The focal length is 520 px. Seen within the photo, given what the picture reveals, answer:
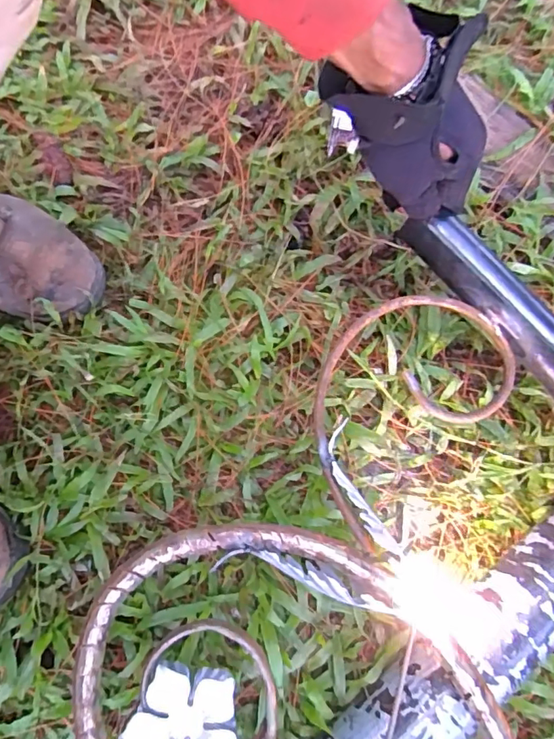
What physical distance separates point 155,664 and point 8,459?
0.249 m

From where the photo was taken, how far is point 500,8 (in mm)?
652

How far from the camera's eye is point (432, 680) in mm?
394

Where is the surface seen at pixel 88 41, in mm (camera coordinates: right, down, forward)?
(-221, -380, 620)

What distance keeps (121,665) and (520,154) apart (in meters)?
0.631

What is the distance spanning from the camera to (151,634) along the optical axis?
1.439ft

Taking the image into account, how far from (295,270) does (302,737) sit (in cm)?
43.8

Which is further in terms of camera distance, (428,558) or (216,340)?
(216,340)

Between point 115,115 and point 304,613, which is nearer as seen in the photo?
point 304,613

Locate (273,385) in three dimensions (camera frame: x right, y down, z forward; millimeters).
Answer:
(-4, 17, 521)

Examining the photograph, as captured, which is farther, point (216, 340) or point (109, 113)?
point (109, 113)

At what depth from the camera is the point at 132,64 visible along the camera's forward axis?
60.2 centimetres

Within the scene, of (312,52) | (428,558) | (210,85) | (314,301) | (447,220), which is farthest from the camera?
(210,85)

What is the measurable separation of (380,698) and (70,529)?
0.981 feet

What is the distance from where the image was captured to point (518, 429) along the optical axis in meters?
0.496

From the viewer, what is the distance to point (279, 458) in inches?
19.68

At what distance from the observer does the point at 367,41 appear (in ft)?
1.055

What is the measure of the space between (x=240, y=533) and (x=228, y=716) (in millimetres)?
121

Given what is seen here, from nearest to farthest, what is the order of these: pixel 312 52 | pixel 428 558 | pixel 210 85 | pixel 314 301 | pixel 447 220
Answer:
pixel 312 52 < pixel 428 558 < pixel 447 220 < pixel 314 301 < pixel 210 85

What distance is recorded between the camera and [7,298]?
49.4 centimetres

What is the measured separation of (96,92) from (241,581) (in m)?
0.546

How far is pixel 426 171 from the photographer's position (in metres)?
0.389

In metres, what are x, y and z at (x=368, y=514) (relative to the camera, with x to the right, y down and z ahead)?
(0.069, 0.111, 0.387)
